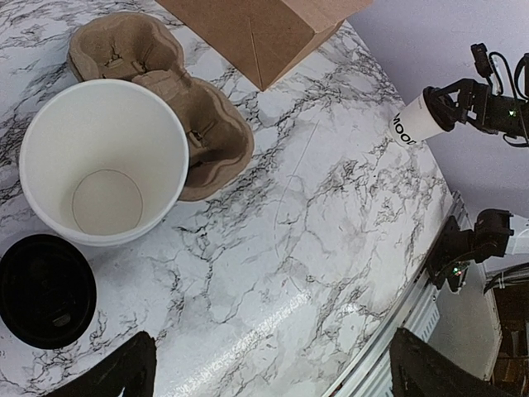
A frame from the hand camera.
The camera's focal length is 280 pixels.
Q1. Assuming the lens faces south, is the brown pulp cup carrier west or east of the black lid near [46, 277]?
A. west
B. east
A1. A

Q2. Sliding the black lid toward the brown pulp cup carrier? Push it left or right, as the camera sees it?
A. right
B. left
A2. A

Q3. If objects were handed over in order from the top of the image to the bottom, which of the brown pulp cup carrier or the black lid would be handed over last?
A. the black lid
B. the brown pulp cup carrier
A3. A

